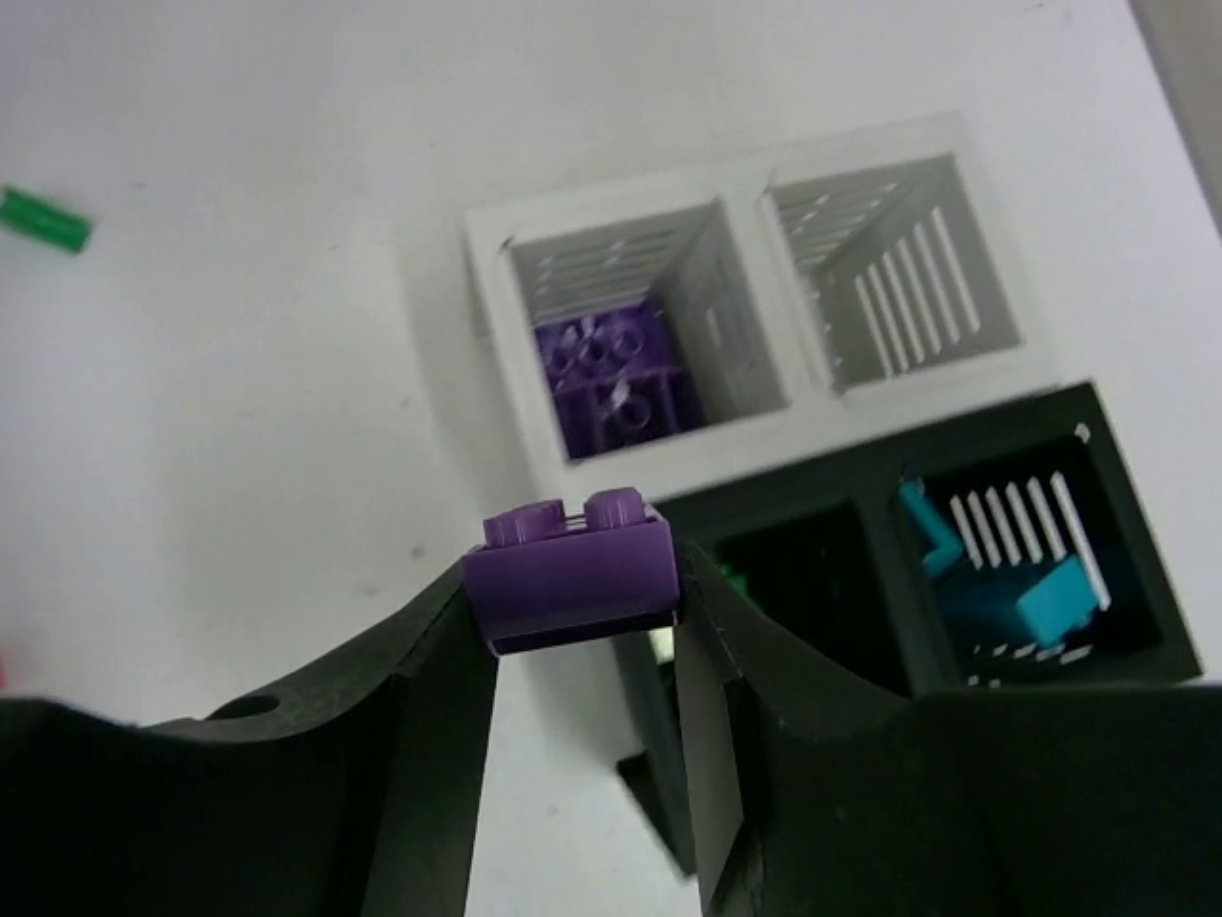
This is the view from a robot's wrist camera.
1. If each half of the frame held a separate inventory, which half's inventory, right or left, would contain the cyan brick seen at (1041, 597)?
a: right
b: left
a
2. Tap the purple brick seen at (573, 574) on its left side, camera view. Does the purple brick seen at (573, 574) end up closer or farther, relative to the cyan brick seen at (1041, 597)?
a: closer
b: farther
a
